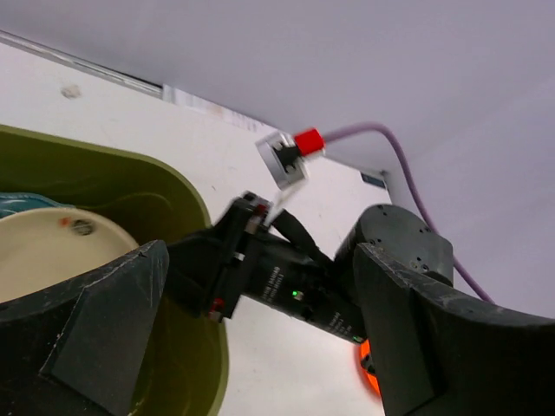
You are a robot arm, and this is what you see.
Prompt: Would you say the spot at [40, 172] lies more than 0.2 m from where the camera is? Write 1 for yes and 0 for no.
Response: 1

Prompt: Depth of the spot at [114, 344] from the viewer?
Response: About 0.103 m

Prompt: How far is the spot at [373, 263] from me, looking through this camera?
Response: About 0.119 m

Prompt: What distance separates the spot at [19, 121] from the camera?
Response: About 0.454 m

Prompt: If I'm looking through this camera, how far away is the spot at [434, 231]?
Response: About 0.228 m

Prompt: Depth difference? the spot at [524, 201] vs. the spot at [198, 205].
Response: About 0.419 m

